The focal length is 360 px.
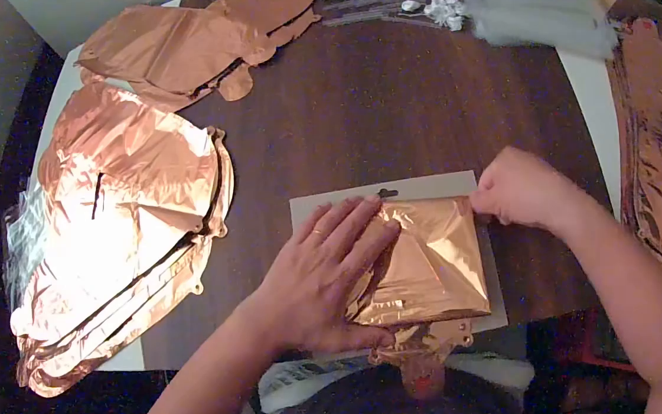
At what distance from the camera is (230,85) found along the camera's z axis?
436 mm

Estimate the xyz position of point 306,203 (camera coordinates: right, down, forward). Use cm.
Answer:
(-2.5, -0.4, 36.4)

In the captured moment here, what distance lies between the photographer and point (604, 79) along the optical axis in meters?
0.370

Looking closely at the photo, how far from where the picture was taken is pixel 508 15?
402 millimetres

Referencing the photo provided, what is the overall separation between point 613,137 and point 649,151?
0.065 m

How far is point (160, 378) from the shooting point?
0.339 metres

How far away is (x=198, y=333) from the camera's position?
0.349 meters

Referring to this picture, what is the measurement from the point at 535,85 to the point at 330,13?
288 mm

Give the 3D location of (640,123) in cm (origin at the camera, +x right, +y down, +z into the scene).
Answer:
(40.2, -13.1, 34.7)

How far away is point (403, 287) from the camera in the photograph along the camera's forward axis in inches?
12.63

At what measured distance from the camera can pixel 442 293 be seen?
1.005 feet

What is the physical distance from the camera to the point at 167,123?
42.9cm

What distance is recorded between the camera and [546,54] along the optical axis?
39.7 cm

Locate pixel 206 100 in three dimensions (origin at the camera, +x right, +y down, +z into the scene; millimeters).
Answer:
(-166, -137, 437)
